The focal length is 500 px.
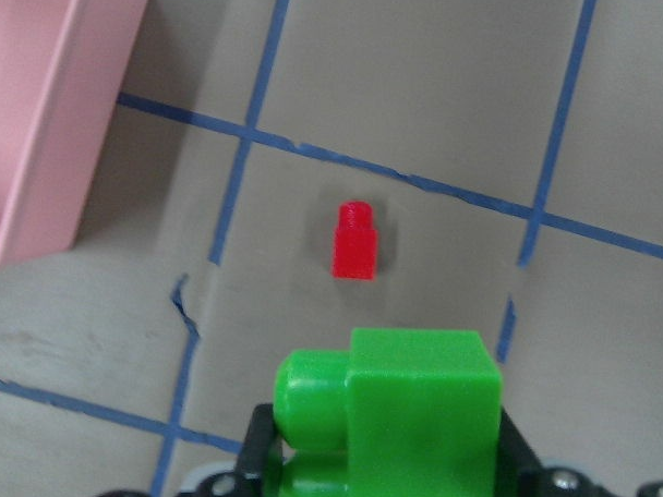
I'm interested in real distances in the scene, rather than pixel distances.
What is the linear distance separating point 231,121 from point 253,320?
0.158 metres

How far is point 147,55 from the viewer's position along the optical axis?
39.5 centimetres

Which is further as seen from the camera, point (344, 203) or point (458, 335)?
point (344, 203)

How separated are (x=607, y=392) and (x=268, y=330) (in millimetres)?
279

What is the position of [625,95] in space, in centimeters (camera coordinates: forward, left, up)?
(39.8, -23.7, 12.4)

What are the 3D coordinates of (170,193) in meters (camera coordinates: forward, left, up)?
(0.399, 0.126, 0.043)

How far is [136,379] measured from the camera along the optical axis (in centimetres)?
40.1

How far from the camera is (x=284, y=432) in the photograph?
0.446 ft

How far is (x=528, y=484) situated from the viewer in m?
0.113

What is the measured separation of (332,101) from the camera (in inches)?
15.66

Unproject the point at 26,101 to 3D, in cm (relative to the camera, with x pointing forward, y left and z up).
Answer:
(39.3, 23.5, 11.3)

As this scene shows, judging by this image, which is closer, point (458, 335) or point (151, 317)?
point (458, 335)

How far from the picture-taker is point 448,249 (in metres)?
0.401

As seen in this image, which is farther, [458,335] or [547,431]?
[547,431]

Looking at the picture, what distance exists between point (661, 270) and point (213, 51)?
0.400 meters

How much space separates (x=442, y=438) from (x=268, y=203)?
0.299 m

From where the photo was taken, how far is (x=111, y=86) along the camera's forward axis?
14.75 inches

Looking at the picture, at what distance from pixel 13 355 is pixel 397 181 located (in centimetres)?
33.2

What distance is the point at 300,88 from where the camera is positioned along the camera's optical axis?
39.7 centimetres

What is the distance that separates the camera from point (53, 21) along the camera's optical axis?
1.282 feet

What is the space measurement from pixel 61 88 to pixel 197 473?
296 mm
